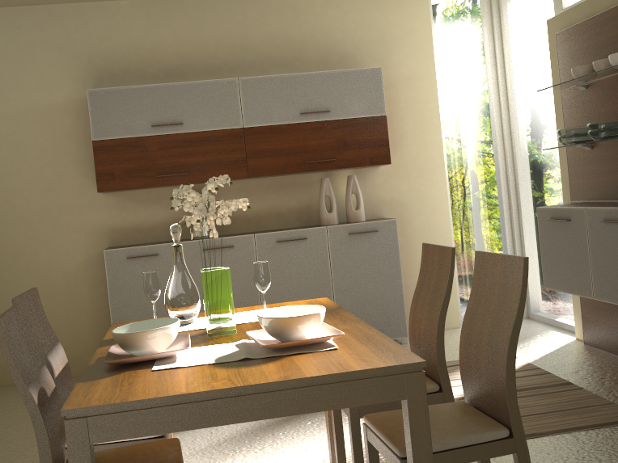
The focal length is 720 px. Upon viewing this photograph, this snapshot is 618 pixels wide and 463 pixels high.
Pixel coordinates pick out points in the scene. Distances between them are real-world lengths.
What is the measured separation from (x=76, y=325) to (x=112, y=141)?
59.9 inches

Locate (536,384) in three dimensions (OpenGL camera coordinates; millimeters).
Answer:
(1375, -923, -4427)

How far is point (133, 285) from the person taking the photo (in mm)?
5455

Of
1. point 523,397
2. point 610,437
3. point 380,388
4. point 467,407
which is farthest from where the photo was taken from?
point 523,397

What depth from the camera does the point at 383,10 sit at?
19.9ft

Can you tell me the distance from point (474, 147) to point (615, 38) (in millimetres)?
1971

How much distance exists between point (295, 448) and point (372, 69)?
319cm

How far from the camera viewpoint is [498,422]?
245 centimetres

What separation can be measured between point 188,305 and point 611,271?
2.60 meters

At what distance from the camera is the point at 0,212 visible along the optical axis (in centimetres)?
559

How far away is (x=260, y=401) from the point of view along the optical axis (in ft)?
6.46

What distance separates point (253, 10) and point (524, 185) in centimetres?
275

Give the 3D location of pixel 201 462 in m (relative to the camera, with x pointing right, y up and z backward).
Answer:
(-0.54, -1.16, -3.62)

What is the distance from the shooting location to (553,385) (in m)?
4.36

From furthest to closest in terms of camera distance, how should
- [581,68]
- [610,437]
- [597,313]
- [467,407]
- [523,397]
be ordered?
[597,313], [581,68], [523,397], [610,437], [467,407]

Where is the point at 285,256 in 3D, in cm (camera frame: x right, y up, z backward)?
(-18, -20, -565)

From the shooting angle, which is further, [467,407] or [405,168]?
[405,168]

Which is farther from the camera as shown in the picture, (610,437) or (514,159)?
(514,159)

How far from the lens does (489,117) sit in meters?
6.39

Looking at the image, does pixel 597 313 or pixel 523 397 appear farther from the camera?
pixel 597 313

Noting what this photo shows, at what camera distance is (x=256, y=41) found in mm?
5890

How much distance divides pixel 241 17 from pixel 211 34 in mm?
288

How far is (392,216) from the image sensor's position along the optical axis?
615cm
